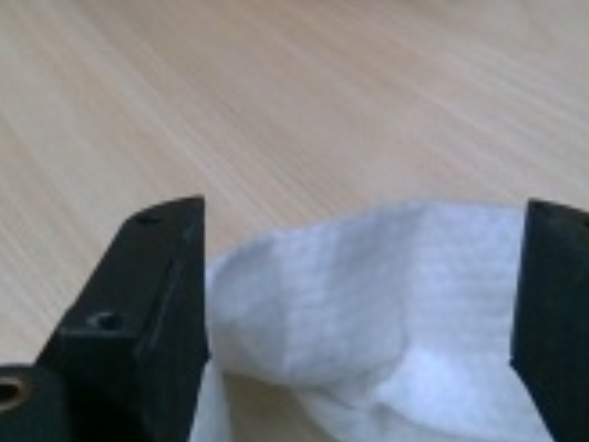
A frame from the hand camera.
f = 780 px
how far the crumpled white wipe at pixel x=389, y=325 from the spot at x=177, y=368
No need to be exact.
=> ~7 cm
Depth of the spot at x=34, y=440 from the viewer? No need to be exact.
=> Roughly 6 cm from the viewpoint.
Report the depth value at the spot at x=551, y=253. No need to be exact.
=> Somewhere near 9 cm.
